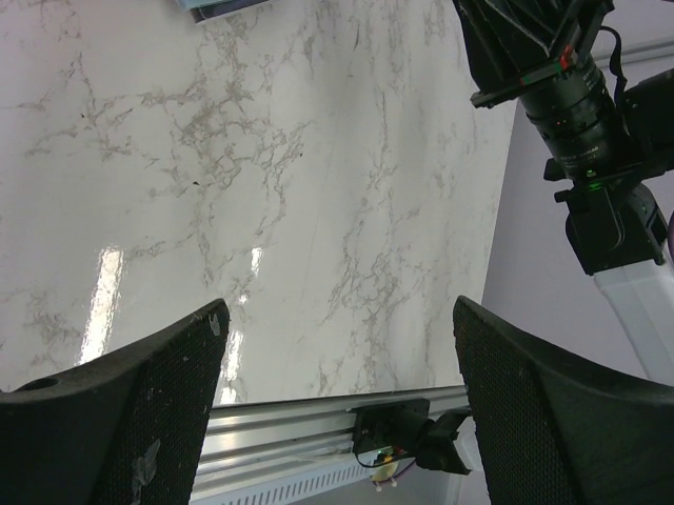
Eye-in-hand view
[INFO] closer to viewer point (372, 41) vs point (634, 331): point (634, 331)
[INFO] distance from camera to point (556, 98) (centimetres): 30.4
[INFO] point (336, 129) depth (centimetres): 54.0
